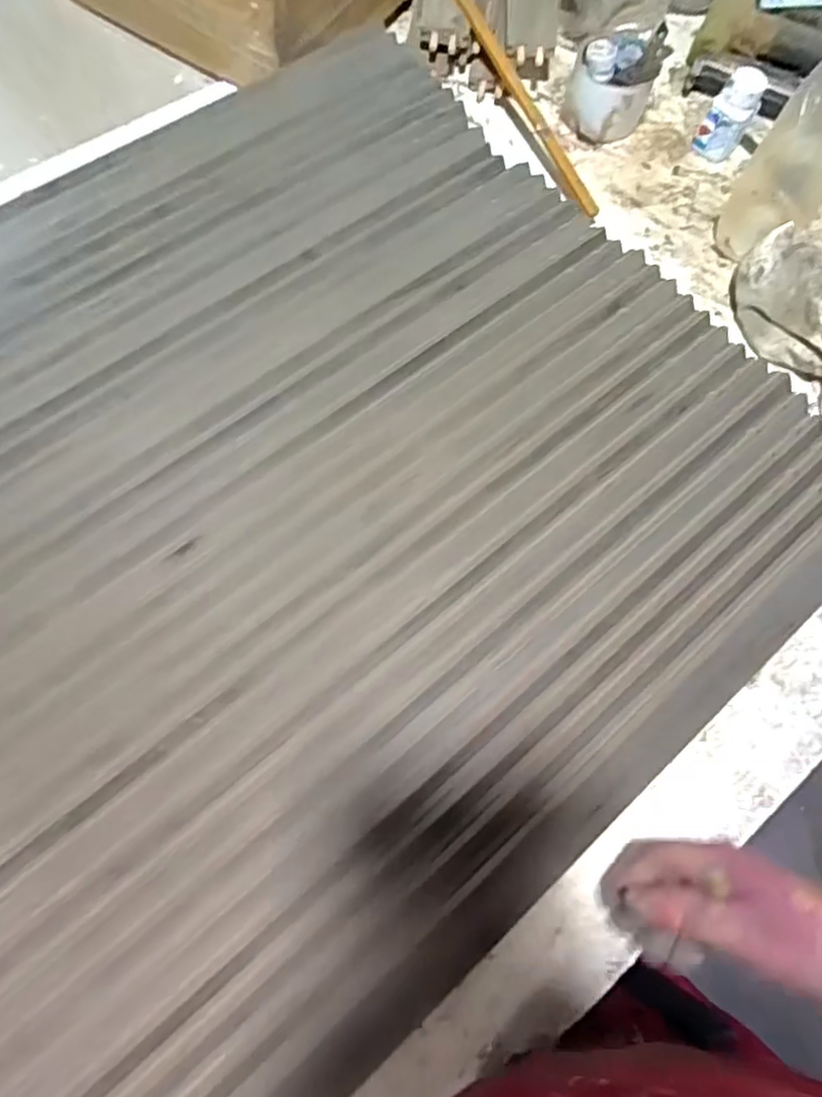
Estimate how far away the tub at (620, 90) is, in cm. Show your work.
Endpoints: (631, 29), (588, 143)
True size ≈ 12.7 cm
Size in pixels = sqrt((631 - 588)^2 + (143 - 29)^2) = 122 px
Focal length ≈ 590 px
Distance = focal length * true size / size in pixels = 590 * 12.7 / 122 = 61.4 cm
